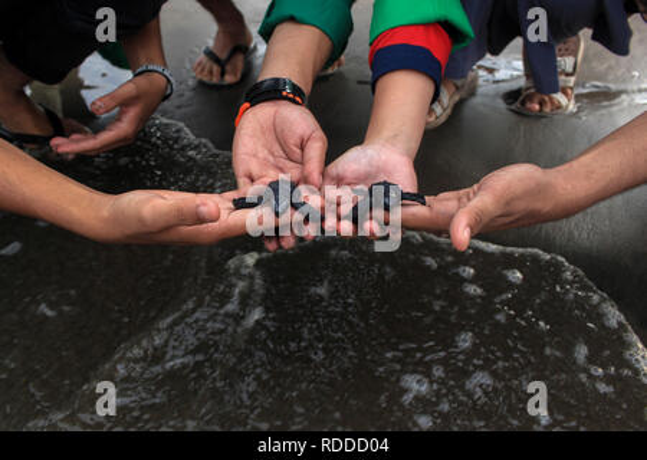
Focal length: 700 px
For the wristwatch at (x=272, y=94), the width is 23 millimeters.
